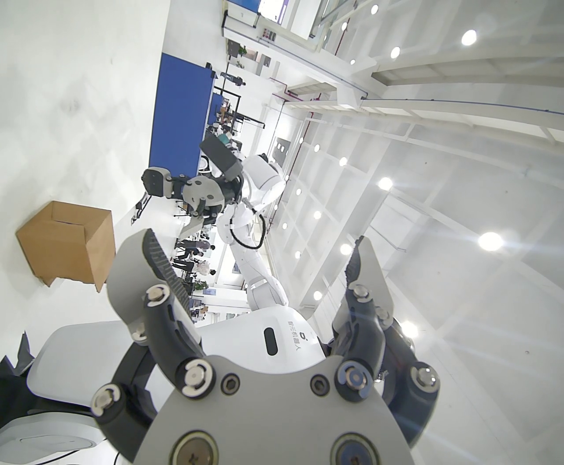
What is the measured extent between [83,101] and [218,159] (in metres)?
0.240

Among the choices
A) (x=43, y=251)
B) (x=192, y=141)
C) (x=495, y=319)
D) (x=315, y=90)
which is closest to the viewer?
(x=43, y=251)

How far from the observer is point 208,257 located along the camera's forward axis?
7105mm

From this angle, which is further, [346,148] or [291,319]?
[346,148]

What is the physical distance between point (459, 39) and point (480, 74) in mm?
720

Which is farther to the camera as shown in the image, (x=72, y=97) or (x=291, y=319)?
(x=291, y=319)

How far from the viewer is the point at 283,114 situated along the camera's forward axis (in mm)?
8020

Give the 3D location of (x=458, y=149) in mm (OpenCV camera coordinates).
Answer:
(3396, -1648, 3693)

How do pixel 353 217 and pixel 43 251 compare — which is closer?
pixel 43 251

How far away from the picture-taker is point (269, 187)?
457 mm

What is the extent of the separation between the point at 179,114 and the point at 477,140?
4810 mm

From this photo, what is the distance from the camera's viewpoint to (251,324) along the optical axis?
523 millimetres

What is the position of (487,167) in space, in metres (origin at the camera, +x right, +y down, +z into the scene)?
(3.533, -1.171, 3.247)

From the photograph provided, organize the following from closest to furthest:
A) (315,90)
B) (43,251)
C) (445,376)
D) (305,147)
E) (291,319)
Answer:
(43,251), (291,319), (445,376), (315,90), (305,147)

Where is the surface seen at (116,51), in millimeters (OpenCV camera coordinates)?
(-290, -343, 354)

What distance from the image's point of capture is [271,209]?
8946 millimetres

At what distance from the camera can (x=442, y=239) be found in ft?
12.338

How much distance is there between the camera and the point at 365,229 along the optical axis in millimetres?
5575

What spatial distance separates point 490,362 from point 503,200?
2435 mm

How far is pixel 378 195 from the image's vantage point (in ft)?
17.329

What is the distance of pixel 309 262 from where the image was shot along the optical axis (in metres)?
7.044

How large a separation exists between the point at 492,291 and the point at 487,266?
0.395 m

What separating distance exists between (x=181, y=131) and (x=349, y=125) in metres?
6.849
